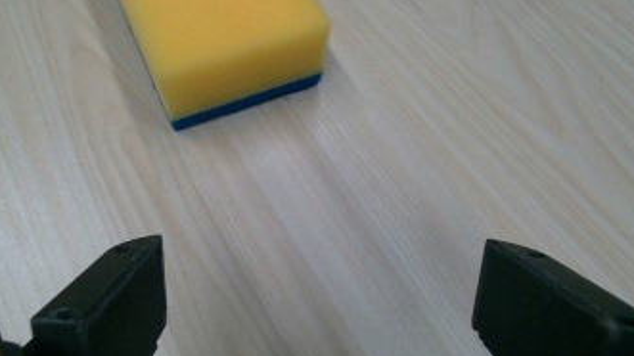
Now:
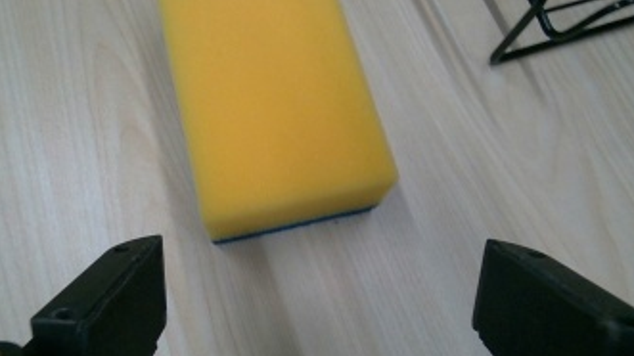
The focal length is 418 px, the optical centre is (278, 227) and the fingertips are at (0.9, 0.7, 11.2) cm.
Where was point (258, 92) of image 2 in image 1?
out of view
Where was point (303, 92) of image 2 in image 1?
out of view
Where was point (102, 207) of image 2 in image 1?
[62, 116]
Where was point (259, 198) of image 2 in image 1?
[207, 52]
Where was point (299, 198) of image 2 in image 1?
[244, 49]
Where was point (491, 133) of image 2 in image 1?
[412, 11]
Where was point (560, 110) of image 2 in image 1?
out of view
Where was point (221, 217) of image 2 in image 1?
[172, 74]
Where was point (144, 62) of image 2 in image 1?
out of view
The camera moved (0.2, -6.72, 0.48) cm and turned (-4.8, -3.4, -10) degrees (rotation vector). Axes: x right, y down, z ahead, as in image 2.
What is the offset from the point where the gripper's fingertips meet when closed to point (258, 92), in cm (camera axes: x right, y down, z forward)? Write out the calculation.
Same point in image 1: out of view, so can't triangulate
Depth by eye ≈ 14.6 cm
Right of the camera = (x − centre x) × depth / focal length = (258 − 278) × 14.6 / 418 = -0.7 cm
Down from the camera = (y − centre y) × depth / focal length = (92 − 227) × 14.6 / 418 = -4.7 cm
From the fingertips = (right, down, depth) − fingertips = (-0.7, -4.7, 14.6) − (0.9, 0.7, 11.2) = (-1.6, -5.4, 3.4) cm
Would the fingertips close on that exact spot? no
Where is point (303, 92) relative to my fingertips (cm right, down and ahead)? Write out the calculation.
Same point in image 1: out of view, so can't triangulate
Depth by eye ≈ 14.7 cm
Right of the camera = (x − centre x) × depth / focal length = (303 − 278) × 14.7 / 418 = 0.9 cm
Down from the camera = (y − centre y) × depth / focal length = (92 − 227) × 14.7 / 418 = -4.7 cm
From the fingertips = (right, down, depth) − fingertips = (0.9, -4.7, 14.7) − (0.9, 0.7, 11.2) = (0.0, -5.4, 3.5) cm
Would the fingertips close on that exact spot? no
